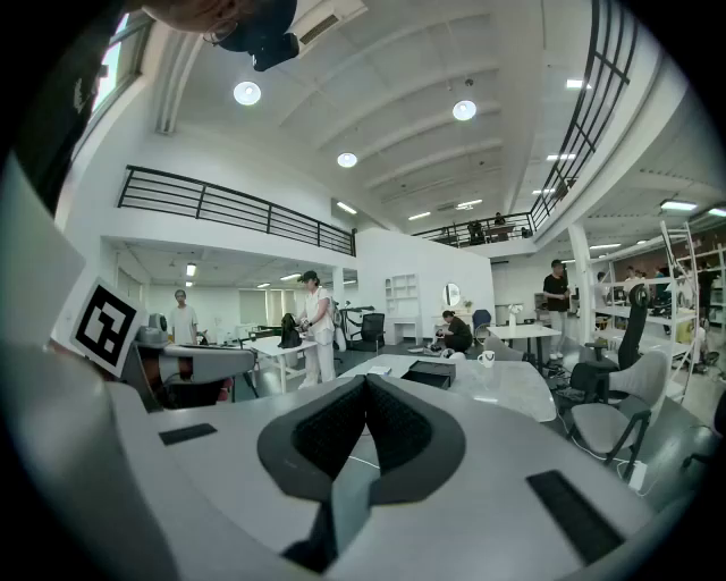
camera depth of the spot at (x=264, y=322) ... 25.2 ft
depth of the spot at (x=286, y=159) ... 13.0 ft
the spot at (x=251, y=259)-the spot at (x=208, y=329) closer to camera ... the spot at (x=251, y=259)
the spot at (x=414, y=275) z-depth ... 15.3 ft
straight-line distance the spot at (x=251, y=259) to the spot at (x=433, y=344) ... 16.6 ft
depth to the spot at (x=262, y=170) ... 11.4 ft
